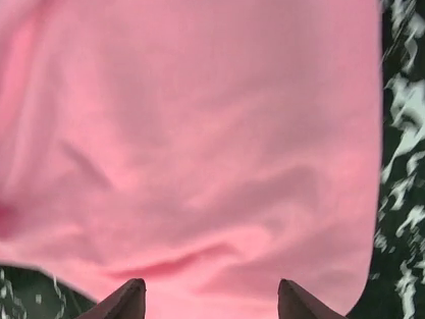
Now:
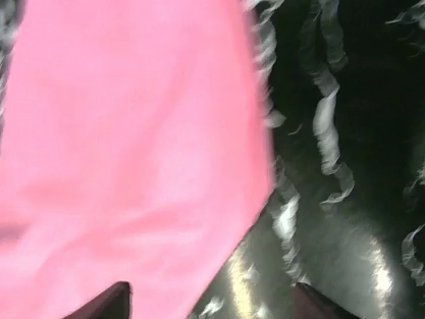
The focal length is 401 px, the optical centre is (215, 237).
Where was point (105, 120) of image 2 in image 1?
out of view
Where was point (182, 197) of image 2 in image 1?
[84, 148]
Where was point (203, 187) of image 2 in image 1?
[106, 132]
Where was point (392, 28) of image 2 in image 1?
out of view
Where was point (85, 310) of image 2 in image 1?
on the gripper
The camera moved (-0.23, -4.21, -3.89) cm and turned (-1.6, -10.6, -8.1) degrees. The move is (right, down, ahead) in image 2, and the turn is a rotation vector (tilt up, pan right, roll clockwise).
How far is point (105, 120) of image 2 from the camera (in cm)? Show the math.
In image 1: out of view, so can't triangulate
Depth by eye ≈ 30.1 cm
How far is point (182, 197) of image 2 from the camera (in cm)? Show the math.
In image 1: (84, 148)
Lens distortion: small
Corrected for the turn = (84, 148) rotated by (1.6, 10.6, 8.1) degrees = (175, 128)
Shift in y = 128 − 197 = -69 px
Pixels from centre = 128 − 237 = -109 px
Depth = (focal length × move down − pixels from centre × move ahead) ÷ shift = (401 × (-4.21) − (-109) × (-3.89)) ÷ (-69) = (-1688.21 − 424.01) ÷ (-69) = -2112.22 ÷ (-69) = 30.6 cm
